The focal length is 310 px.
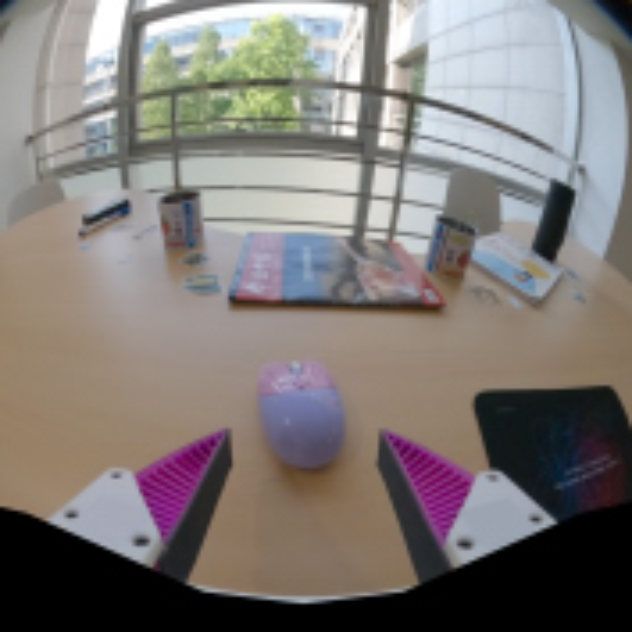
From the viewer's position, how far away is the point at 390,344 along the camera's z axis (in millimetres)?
333

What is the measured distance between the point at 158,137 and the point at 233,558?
2.060 meters

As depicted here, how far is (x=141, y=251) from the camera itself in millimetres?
461

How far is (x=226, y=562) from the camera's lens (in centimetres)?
14.7

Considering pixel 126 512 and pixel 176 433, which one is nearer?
pixel 126 512

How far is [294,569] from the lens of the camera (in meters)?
0.150

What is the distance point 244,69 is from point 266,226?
39.34 inches

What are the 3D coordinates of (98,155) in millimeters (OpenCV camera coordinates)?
(-1473, -1113, 1517)

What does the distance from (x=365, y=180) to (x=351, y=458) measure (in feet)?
5.643

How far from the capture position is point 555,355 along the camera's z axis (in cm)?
33.8

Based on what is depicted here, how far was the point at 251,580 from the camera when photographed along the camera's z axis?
0.140 m

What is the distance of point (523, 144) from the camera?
1.434m

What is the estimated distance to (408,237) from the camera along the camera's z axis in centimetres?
185.3

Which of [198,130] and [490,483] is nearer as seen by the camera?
[490,483]

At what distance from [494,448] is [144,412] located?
0.311 metres

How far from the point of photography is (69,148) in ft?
4.641

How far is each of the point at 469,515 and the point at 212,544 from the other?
0.169m

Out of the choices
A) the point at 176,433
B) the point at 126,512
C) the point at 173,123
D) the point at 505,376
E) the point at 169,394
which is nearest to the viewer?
the point at 126,512

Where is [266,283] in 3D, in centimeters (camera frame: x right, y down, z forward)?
(-6.4, -4.1, 39.5)

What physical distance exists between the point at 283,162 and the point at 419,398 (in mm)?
1671

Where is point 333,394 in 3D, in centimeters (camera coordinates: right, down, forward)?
(1.3, 5.8, 22.6)

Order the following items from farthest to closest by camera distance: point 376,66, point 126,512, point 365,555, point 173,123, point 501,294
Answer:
point 173,123
point 376,66
point 501,294
point 365,555
point 126,512
